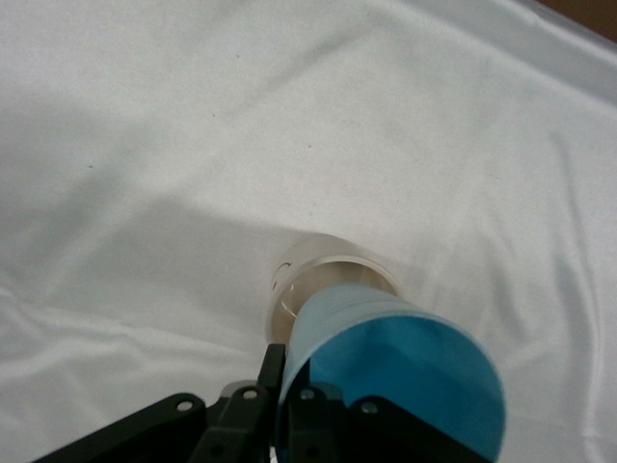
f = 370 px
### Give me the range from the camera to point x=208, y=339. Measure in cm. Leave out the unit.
32.2

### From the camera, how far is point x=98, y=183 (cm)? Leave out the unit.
28.9

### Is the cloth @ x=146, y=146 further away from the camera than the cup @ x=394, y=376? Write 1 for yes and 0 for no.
1

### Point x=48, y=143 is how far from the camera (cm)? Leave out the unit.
28.0

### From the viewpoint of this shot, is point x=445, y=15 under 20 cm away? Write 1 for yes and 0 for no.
0

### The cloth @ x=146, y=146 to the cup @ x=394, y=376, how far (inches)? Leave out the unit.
9.5

